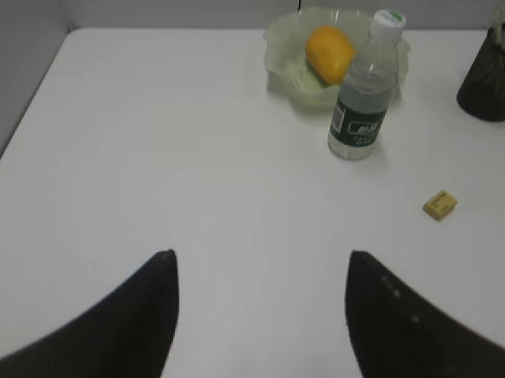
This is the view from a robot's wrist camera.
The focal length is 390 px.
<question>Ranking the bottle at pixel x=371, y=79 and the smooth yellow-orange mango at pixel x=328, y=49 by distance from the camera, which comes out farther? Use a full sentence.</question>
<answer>Of the bottle at pixel x=371, y=79 and the smooth yellow-orange mango at pixel x=328, y=49, the more remote from the camera is the smooth yellow-orange mango.</answer>
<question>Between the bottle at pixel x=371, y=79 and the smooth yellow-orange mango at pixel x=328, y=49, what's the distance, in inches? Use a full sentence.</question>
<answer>The real-world distance between the bottle at pixel x=371, y=79 and the smooth yellow-orange mango at pixel x=328, y=49 is approximately 6.7 in.</answer>
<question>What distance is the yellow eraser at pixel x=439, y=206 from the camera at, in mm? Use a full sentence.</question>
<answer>In this image, the depth of the yellow eraser at pixel x=439, y=206 is roughly 433 mm.</answer>
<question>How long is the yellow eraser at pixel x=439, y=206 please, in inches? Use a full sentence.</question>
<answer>End to end, the yellow eraser at pixel x=439, y=206 spans about 1.3 in.</answer>
